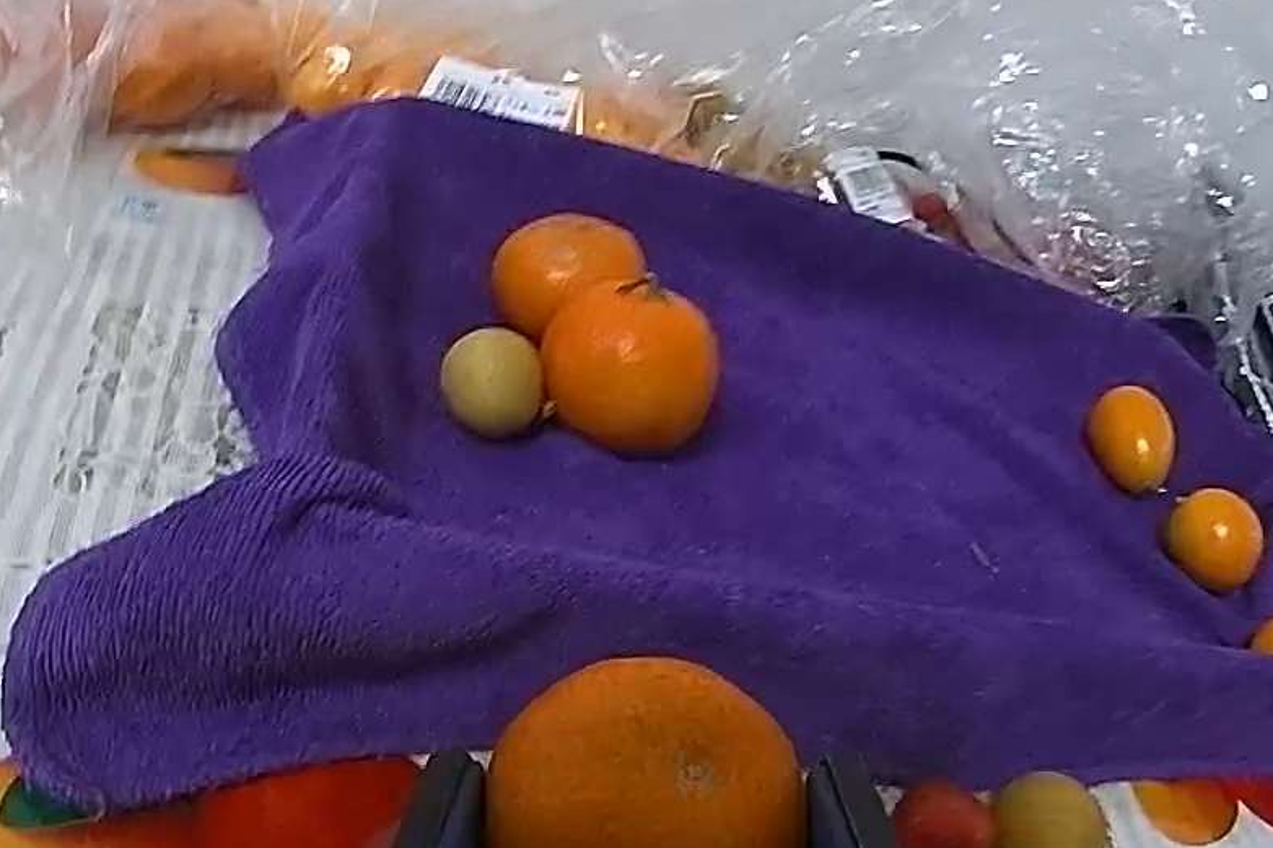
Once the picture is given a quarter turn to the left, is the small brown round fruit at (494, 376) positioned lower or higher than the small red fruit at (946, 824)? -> lower
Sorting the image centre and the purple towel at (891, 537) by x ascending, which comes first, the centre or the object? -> the centre
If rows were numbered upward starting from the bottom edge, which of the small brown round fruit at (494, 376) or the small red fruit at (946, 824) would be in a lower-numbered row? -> the small red fruit
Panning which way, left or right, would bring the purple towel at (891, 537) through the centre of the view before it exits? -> right
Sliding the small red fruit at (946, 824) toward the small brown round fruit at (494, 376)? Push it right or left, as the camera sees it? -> left
